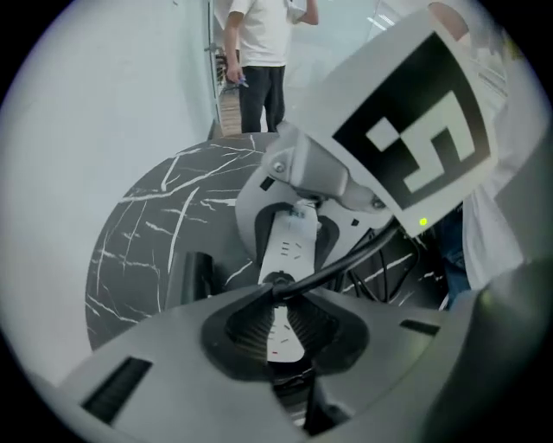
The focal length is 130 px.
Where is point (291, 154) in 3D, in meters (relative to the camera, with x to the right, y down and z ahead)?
(0.009, -0.042, 0.075)

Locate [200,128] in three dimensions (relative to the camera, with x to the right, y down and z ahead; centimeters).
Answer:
(-77.0, -94.7, 103.0)

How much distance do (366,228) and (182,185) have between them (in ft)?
0.921

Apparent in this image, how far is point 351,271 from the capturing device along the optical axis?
0.158m

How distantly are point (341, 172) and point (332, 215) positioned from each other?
0.186 feet

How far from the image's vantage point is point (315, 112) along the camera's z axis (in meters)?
0.041

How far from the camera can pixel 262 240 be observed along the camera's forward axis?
0.439 ft

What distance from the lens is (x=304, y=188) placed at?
6.7cm

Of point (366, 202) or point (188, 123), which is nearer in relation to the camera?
point (366, 202)

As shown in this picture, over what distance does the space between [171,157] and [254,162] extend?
7.91 inches

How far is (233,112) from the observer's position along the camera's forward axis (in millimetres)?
1740

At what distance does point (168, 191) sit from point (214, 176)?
9.2cm

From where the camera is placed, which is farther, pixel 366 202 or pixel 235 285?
pixel 235 285

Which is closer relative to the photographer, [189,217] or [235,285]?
[235,285]

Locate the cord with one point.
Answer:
[363, 251]

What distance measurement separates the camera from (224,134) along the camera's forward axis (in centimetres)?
143.5

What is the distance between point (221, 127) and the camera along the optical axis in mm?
1490

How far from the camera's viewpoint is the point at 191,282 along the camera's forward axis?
3.83 inches
